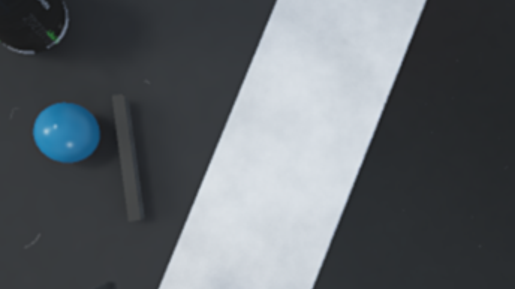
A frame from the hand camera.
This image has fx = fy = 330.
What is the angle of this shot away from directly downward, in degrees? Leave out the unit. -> 14
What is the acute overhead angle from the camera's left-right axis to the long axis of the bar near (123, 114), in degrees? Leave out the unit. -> 80
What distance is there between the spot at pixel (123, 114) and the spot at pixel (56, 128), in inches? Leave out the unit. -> 2
